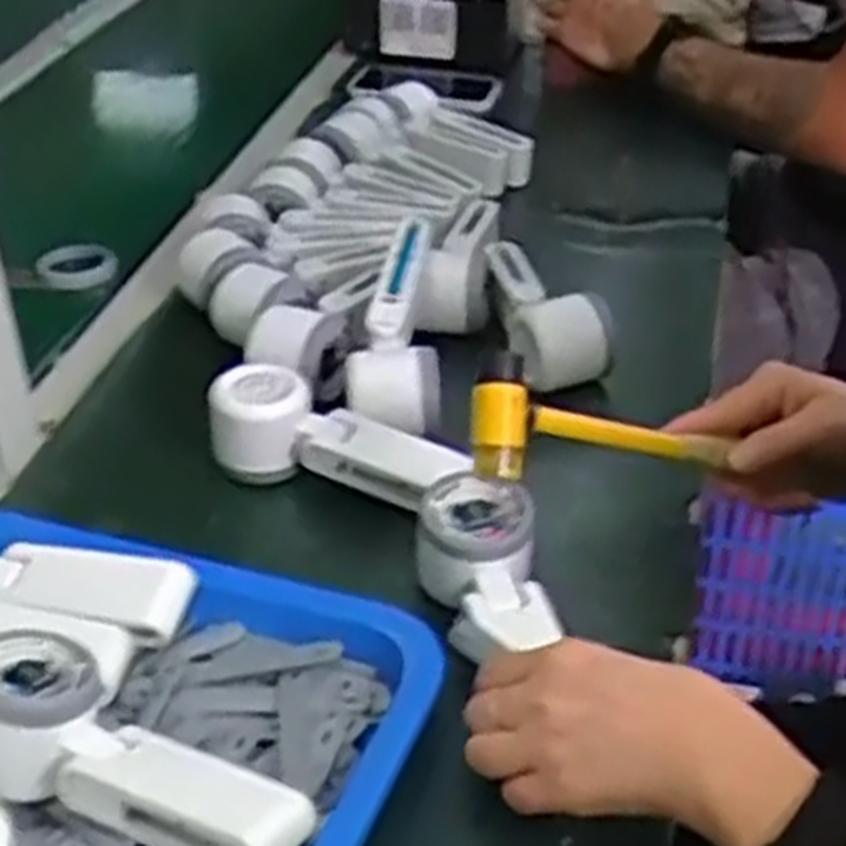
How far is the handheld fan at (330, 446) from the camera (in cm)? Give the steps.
Endpoints: (208, 417), (472, 460)
Real size ≈ 15.4 cm
Apparent size = √((472 - 208)² + (460 - 417)²) = 267 px
Focal length ≈ 1310 px
Distance from the camera = focal length × real size / apparent size = 1310 × 15.4 / 267 = 75.6 cm
